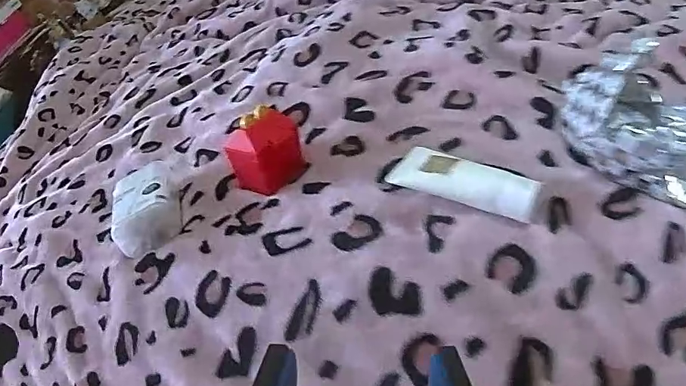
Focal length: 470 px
Prompt: If a push sent the flat white tube sliding away from the small white packet located at (144, 207), which direction would it head from the camera's viewpoint, right or left?
Response: Right.

Prompt: If a horizontal line swept down the image from its top edge, which would it touch first, the small white packet located at (144, 207) or the crumpled silver foil pack?
Response: The crumpled silver foil pack.

Prompt: Would the crumpled silver foil pack lead if the crumpled silver foil pack and the small white packet located at (144, 207) got reeled in toward the camera together?
Response: Yes.

Prompt: A robot ignoring depth compares the image sizes of the crumpled silver foil pack and the small white packet located at (144, 207). Would it overestimate or underestimate the true size of the small white packet located at (144, 207) relative to the crumpled silver foil pack?
Response: Underestimate.

Prompt: Which direction should the crumpled silver foil pack be nudged, left or right, to bring it sideways toward the flat white tube in the picture?
Response: Left.

Prompt: If the red box-shaped toy is struck on the side facing toward the small white packet located at (144, 207), which way does it get knocked from the camera's view, left or right?
Response: Right.

